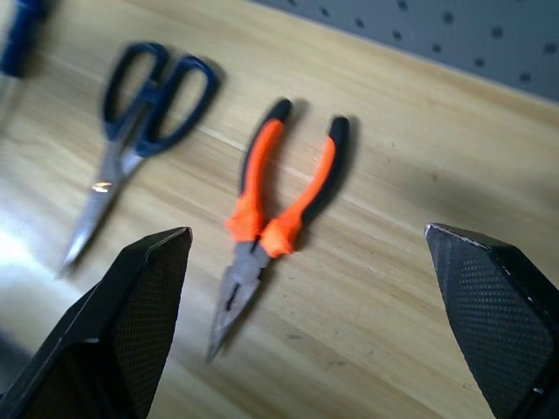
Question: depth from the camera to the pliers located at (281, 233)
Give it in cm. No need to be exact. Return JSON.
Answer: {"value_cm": 20}

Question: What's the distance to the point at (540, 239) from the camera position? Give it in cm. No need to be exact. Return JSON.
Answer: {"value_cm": 18}

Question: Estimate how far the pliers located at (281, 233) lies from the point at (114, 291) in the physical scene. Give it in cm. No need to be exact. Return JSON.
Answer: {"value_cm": 14}

